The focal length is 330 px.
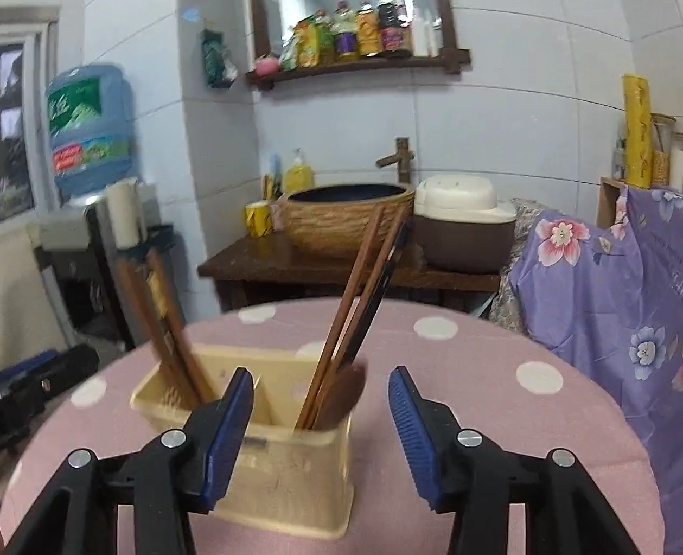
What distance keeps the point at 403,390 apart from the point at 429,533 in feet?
0.71

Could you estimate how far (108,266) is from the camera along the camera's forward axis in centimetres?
72.8

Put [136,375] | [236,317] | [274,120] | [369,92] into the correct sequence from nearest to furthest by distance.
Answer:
1. [136,375]
2. [236,317]
3. [369,92]
4. [274,120]

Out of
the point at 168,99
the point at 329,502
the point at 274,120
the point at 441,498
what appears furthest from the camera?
the point at 274,120

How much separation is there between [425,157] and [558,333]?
0.71m

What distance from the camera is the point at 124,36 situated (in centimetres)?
68.7

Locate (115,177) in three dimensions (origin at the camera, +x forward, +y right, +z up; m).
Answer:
(0.769, -0.645, 0.296)

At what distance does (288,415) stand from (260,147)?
1.14 meters

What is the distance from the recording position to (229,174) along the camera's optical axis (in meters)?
1.02

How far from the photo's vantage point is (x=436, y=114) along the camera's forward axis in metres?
0.98

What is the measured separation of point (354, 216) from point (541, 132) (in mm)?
753

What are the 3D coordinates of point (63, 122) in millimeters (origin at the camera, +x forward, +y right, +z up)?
(591, -741, 433)

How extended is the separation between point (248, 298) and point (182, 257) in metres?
0.28

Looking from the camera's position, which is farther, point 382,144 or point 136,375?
point 382,144

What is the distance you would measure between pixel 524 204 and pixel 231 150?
0.94m

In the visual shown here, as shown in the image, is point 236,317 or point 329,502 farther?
point 236,317

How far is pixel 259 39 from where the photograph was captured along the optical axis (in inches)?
38.33

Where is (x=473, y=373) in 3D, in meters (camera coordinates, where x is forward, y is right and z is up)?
(0.405, 0.176, -0.125)

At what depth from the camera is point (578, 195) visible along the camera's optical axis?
94.3cm

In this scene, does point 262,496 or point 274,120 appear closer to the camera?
point 262,496

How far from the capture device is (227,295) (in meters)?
1.01

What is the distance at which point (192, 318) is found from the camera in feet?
3.47

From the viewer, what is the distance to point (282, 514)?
0.21m
